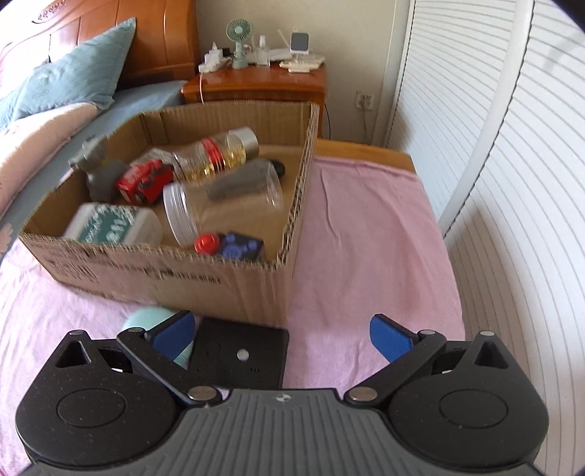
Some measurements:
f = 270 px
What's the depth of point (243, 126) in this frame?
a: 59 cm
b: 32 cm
b: 32 cm
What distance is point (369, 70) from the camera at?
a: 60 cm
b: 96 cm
b: 96 cm
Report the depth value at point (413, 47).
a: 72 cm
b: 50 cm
a: 72 cm
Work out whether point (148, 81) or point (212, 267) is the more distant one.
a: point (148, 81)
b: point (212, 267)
a: point (148, 81)
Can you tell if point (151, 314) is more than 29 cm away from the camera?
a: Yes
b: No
b: No
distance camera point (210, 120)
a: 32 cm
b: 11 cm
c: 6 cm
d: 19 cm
a: 32 cm
